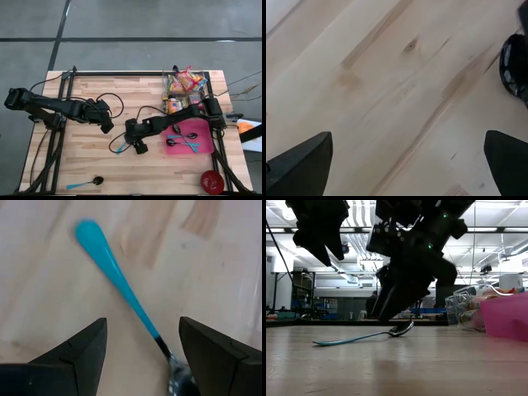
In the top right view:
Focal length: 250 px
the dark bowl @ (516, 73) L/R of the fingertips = right
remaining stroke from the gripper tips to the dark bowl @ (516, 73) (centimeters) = 15.6
